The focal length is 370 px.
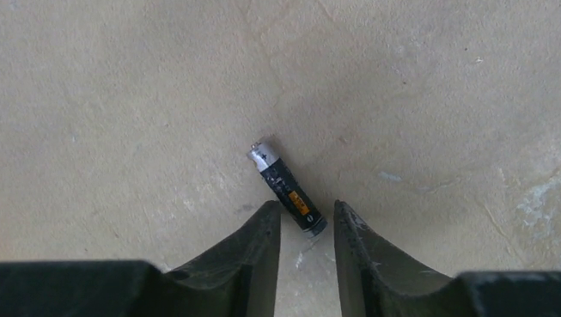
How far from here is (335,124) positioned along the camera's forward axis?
0.144m

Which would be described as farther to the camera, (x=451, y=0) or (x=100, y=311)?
(x=451, y=0)

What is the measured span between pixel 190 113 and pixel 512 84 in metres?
0.124

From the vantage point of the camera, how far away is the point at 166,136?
158 millimetres

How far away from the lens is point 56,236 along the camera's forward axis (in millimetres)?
180

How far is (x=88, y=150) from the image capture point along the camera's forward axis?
0.547 feet

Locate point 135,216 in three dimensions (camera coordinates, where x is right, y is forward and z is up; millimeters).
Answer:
(-63, 170, -25)

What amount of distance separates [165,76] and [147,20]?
23 millimetres

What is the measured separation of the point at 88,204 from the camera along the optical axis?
173 millimetres

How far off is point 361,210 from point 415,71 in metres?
0.058

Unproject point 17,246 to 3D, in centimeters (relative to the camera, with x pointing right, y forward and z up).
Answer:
(-12.2, 18.5, -4.1)

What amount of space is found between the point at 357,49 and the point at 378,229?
72 mm

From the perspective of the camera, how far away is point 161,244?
0.560 ft

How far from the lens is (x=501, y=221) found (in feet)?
0.459

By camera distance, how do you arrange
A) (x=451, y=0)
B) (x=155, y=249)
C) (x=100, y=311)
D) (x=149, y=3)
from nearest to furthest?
(x=100, y=311)
(x=451, y=0)
(x=149, y=3)
(x=155, y=249)

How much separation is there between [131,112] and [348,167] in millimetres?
92

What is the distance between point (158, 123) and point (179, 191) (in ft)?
0.098

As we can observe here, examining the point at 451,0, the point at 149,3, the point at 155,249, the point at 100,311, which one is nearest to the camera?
the point at 100,311

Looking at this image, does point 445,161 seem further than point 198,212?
No

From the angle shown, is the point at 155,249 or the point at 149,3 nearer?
the point at 149,3

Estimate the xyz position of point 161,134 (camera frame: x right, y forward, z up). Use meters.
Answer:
(-0.049, 0.159, 0.010)

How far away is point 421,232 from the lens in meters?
0.147

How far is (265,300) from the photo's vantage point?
0.097 m
